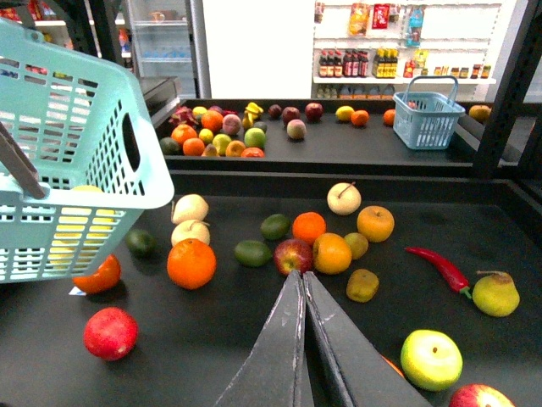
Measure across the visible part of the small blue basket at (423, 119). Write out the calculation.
Physical size: about 27.0 cm
Edge pixels: (395, 113), (465, 113)
Apparent size = 465 - 395 = 70 px
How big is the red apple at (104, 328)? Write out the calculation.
Physical size: about 8.1 cm
Edge pixels: (92, 316), (128, 352)
Apparent size = sqrt((128 - 92)^2 + (352 - 316)^2) = 51 px
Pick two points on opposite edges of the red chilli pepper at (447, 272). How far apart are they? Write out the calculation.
Physical size: about 14.1 cm
Edge pixels: (418, 247), (468, 290)
Apparent size = sqrt((468 - 418)^2 + (290 - 247)^2) = 66 px
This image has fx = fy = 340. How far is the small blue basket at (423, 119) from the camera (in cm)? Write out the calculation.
Distance from the camera = focal length * physical size / apparent size = 340 * 27.0 / 70 = 131.1 cm
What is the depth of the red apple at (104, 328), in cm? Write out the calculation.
Distance from the camera = focal length * physical size / apparent size = 340 * 8.1 / 51 = 54.0 cm
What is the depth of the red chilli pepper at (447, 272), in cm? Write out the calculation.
Distance from the camera = focal length * physical size / apparent size = 340 * 14.1 / 66 = 72.6 cm
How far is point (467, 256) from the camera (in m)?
0.758
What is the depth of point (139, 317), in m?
0.620
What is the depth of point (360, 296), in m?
0.630
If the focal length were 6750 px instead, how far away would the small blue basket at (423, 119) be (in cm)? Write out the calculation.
Distance from the camera = focal length * physical size / apparent size = 6750 * 27.0 / 70 = 2603.6 cm
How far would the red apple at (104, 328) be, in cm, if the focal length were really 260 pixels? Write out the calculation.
Distance from the camera = focal length * physical size / apparent size = 260 * 8.1 / 51 = 41.3 cm
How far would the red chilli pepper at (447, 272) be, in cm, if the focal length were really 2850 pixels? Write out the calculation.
Distance from the camera = focal length * physical size / apparent size = 2850 * 14.1 / 66 = 608.9 cm
